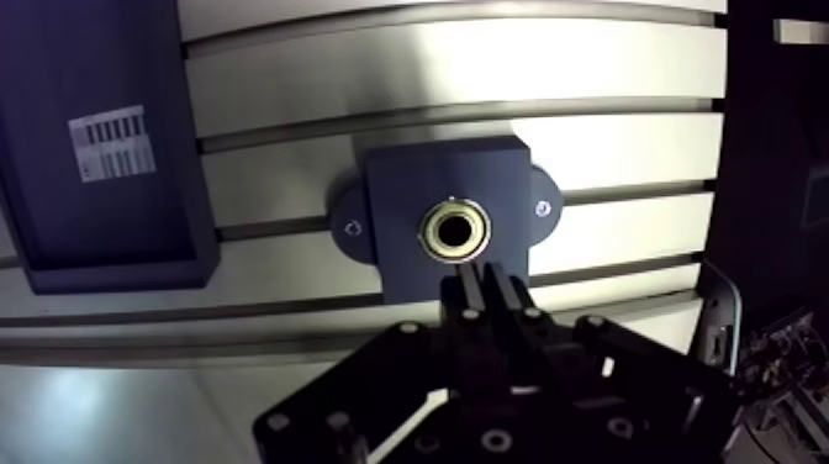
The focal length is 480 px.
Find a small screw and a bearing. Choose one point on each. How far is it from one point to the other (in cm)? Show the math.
Small screw: at (355, 226), depth ≈ 23.6 cm
Bearing: at (432, 231), depth ≈ 22.0 cm
Gap in the image plane ≈ 3.7 cm
Depth gap = 23.6 - 22.0 = 1.6 cm
Distance = sqrt(gap in the image plane^2 + depth gap^2) = sqrt(3.7^2 + 1.6^2) = 4.0 cm
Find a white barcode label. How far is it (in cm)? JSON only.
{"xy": [110, 141], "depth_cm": 21.0}
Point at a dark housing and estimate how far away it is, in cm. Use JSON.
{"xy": [494, 185], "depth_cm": 21.2}
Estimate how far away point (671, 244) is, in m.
0.258
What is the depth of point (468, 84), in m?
0.214
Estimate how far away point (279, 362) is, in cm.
27.1
